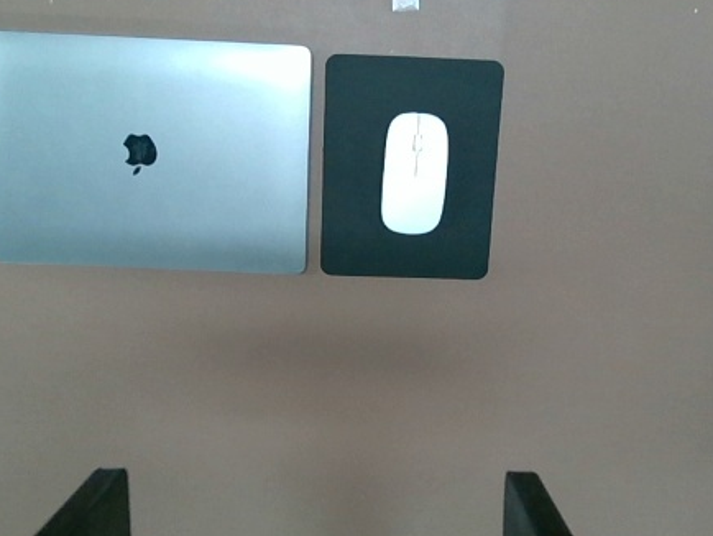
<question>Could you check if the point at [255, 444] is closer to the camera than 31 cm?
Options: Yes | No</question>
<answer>No</answer>
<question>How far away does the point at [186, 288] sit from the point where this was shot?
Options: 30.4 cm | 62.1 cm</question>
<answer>62.1 cm</answer>
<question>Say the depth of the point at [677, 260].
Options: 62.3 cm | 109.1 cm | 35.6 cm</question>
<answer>62.3 cm</answer>
